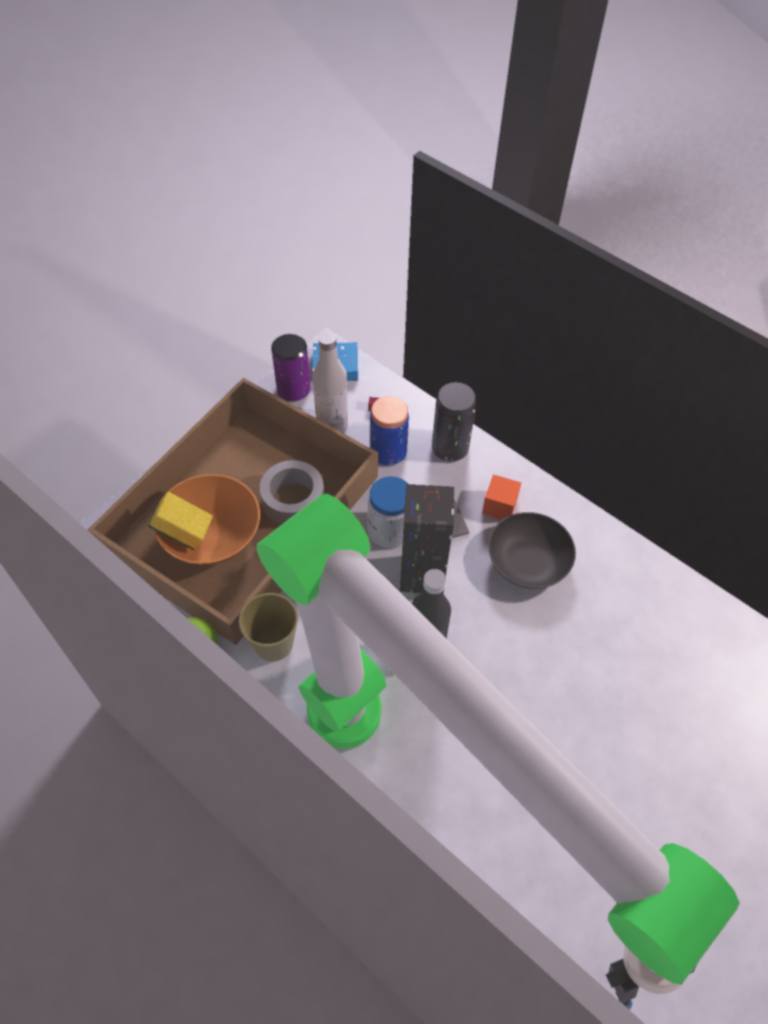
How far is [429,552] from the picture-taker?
53.19 inches

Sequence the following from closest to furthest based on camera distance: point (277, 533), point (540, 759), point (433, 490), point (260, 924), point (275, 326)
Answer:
1. point (540, 759)
2. point (277, 533)
3. point (433, 490)
4. point (260, 924)
5. point (275, 326)

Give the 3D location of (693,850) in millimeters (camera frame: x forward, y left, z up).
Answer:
(1249, -438, -479)

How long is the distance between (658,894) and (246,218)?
8.389 feet

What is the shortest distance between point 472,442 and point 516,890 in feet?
2.544

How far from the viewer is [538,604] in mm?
1457

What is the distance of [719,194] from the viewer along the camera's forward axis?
3002 mm

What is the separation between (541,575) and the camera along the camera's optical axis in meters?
1.482

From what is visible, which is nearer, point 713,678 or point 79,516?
point 713,678

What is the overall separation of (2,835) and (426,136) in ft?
8.495

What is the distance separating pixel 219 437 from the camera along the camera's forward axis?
1632 mm

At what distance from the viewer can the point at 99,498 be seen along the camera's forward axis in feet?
7.530

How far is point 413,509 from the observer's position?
51.05 inches

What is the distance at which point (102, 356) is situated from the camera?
8.410ft

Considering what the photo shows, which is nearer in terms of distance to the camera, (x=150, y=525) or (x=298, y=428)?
(x=150, y=525)

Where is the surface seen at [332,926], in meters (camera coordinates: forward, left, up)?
(1.651, 0.096, -0.776)

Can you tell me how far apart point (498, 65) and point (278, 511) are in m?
2.651

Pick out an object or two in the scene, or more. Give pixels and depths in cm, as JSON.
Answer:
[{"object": "cup", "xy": [269, 625], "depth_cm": 142.0}, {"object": "box", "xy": [426, 533], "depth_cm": 130.5}]
